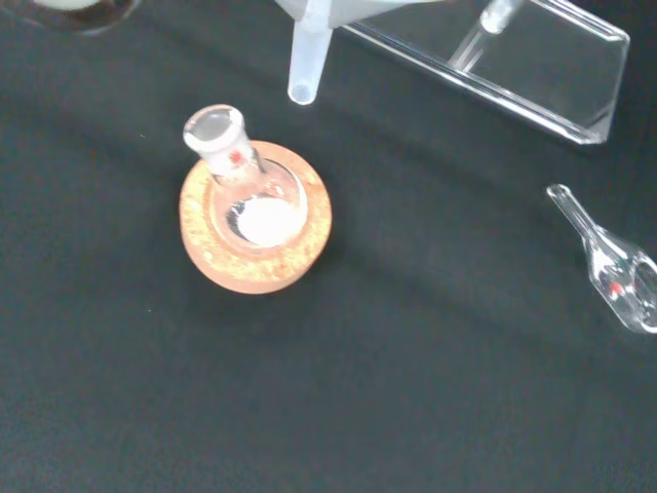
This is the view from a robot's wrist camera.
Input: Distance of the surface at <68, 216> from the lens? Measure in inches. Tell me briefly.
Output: 13.2 inches or so.
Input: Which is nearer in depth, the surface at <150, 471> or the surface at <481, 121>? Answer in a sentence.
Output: The nearer one is the surface at <150, 471>.
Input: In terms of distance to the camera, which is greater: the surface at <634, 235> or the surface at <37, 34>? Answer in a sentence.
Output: The surface at <634, 235> is further away.
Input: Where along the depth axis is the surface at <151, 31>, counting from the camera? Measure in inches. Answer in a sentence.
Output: The depth is 14.8 inches.
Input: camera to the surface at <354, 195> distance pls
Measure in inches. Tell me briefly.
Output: 14.8 inches, roughly.
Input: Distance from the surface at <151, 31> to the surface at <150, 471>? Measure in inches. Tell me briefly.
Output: Straight line: 9.8 inches.
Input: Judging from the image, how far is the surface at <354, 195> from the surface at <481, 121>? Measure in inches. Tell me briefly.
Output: 4.2 inches or so.
